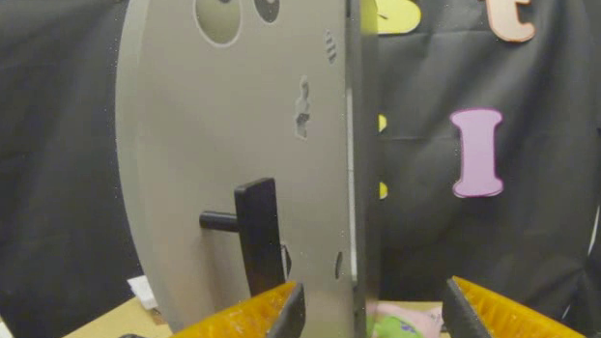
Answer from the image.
What's the z-distance of pixel (x=441, y=184) from the camera (m)? Answer in a sentence.
The camera sees pixel (x=441, y=184) at a depth of 0.873 m.

What's the z-distance of pixel (x=590, y=106) from the camera (m)? Answer in a sentence.
The camera sees pixel (x=590, y=106) at a depth of 0.650 m.

What's the z-distance of pixel (x=592, y=163) from the camera (m)? Answer in a sentence.
The camera sees pixel (x=592, y=163) at a depth of 0.662 m.

